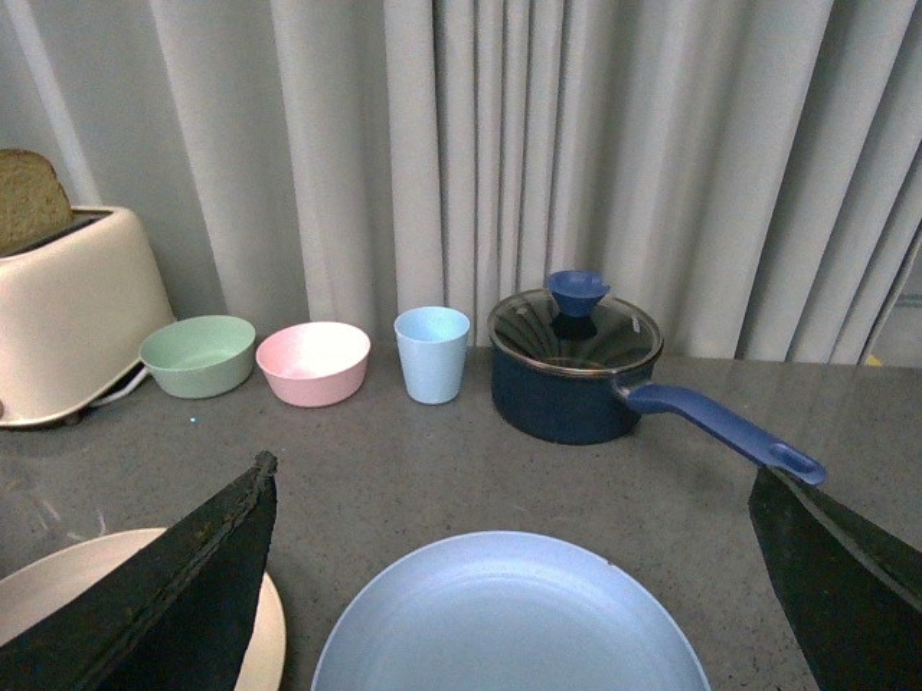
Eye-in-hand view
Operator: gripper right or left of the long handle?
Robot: left
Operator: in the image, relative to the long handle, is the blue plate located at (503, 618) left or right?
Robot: left
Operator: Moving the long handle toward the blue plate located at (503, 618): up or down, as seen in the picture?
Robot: down
